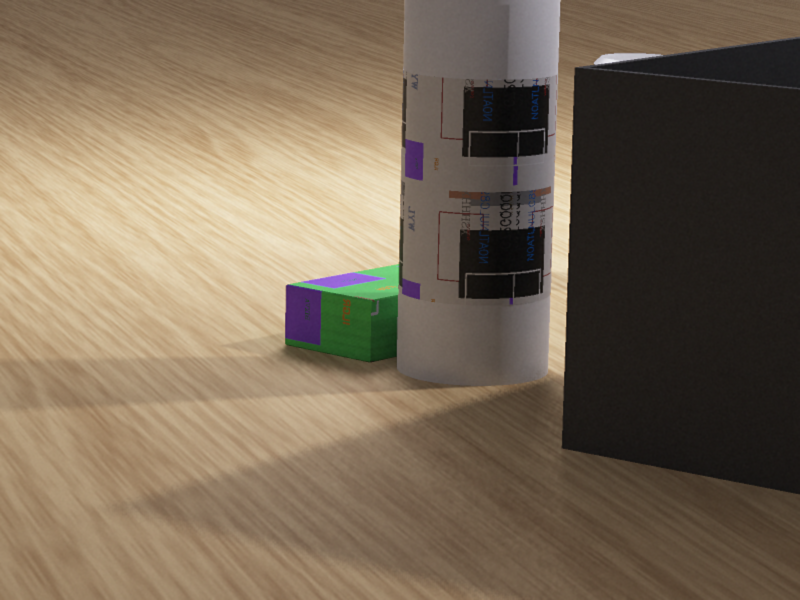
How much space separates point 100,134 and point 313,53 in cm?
67.3

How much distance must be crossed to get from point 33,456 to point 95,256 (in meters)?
0.490

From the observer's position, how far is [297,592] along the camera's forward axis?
3.317ft

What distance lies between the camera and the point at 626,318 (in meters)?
1.202

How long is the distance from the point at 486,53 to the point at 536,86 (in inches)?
1.24

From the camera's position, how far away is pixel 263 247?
172.2 centimetres

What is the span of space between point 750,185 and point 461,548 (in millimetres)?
207

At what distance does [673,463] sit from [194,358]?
11.92 inches

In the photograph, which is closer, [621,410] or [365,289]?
[621,410]

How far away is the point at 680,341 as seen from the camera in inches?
46.76

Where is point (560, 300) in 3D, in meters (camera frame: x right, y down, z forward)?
(0.091, 0.000, 1.573)

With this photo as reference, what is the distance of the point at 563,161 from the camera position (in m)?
2.123

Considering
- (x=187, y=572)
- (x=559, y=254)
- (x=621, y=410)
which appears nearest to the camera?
(x=187, y=572)

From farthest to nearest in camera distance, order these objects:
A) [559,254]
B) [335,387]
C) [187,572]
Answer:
[559,254] > [335,387] > [187,572]

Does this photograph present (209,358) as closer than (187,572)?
No

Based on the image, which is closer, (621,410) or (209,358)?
(621,410)

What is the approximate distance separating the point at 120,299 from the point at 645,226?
1.457 ft

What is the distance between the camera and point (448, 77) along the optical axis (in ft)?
4.355

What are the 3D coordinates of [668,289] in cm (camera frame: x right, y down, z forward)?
(11.5, -0.4, 118.7)

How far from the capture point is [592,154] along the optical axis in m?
1.201

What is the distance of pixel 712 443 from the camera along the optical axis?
1185mm

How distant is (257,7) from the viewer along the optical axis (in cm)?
337.4

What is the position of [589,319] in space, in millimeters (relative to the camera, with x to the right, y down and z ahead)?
(83, 9, 1214)
